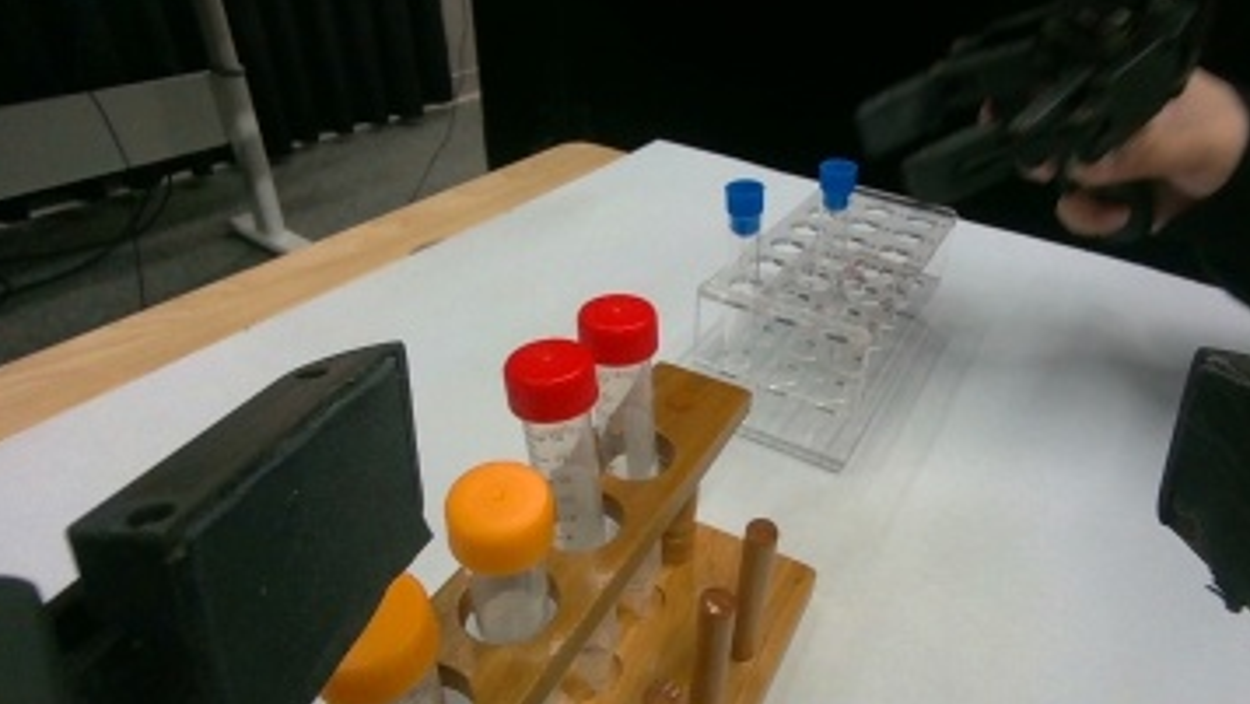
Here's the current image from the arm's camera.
Input: Give me the width of the orange-capped tube at (498, 502), please.
Options: 1.6 cm | 2.9 cm | 5.0 cm | 8.6 cm
Output: 1.6 cm
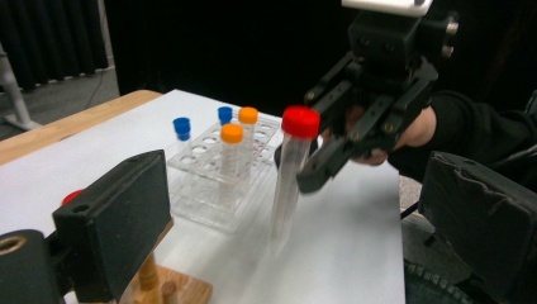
Input: Give me the width of the red cap at (300, 123), please.
Output: 2.0 cm
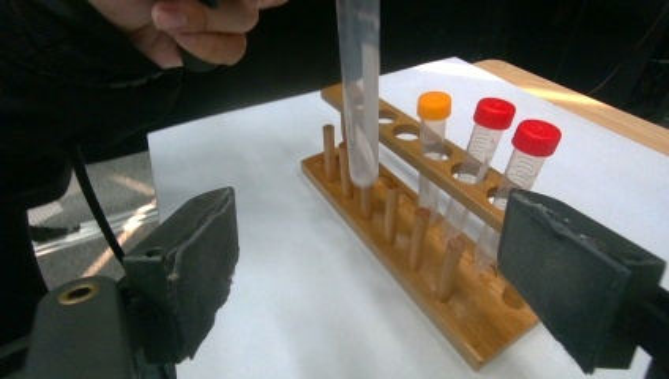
Input: Give me the width of the cap at (537, 136), please.
Options: 4.0 cm | 2.0 cm | 7.9 cm
Output: 2.0 cm
